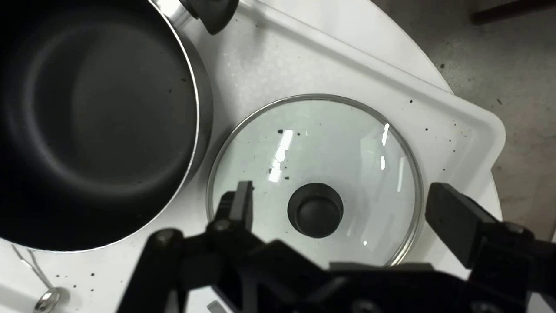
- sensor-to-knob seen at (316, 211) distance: 0.296 m
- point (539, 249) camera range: 0.113 m
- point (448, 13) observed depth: 1.061 m
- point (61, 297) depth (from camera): 0.407 m
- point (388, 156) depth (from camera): 0.364 m
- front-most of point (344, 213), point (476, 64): point (344, 213)
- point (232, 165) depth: 0.372 m
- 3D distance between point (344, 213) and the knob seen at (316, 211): 0.093 m
